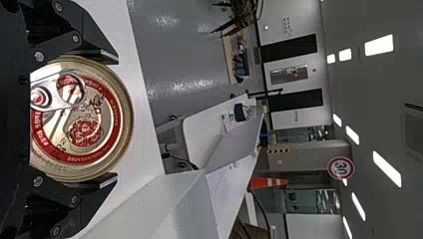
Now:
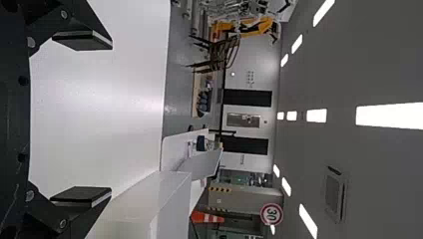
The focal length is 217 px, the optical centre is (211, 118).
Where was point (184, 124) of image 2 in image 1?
[224, 95]
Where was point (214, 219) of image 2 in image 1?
[278, 182]
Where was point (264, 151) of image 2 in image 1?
[319, 102]
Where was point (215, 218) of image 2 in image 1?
[279, 181]
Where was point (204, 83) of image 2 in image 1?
[235, 45]
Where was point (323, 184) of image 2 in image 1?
[401, 125]
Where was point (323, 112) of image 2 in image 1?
[388, 39]
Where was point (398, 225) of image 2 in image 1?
out of view
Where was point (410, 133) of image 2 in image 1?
out of view
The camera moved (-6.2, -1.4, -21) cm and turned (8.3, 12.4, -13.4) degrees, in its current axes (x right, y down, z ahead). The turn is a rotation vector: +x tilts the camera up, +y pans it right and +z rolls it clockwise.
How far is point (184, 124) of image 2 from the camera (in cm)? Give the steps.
In image 1: (224, 95)
Lens distortion: small
With the camera's turn undone = (224, 95) rotated by (-8.3, -12.4, 13.4) degrees = (178, 124)
Shift in x = 178 − 184 = -6 px, too small to triangulate
Estimated depth ≈ 428.2 cm
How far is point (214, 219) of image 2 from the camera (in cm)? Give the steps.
In image 1: (278, 182)
Lens distortion: small
With the camera's turn undone = (278, 182) rotated by (-8.3, -12.4, 13.4) degrees = (211, 224)
Shift in y = 224 − 219 = 5 px, too small to triangulate
Estimated depth ≈ 436.1 cm
